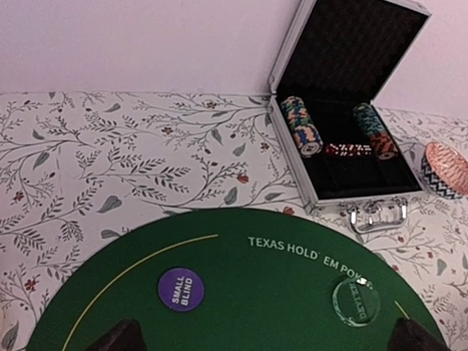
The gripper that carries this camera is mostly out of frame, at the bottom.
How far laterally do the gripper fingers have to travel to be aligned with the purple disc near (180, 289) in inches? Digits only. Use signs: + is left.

3.4

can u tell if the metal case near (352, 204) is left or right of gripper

right

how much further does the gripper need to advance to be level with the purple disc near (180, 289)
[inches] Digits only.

7.0

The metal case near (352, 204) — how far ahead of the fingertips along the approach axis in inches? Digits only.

12.4

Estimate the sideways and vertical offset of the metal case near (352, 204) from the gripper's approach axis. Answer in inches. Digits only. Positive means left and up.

(-4.4, -5.8)

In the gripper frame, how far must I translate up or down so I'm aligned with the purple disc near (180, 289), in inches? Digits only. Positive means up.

-6.5

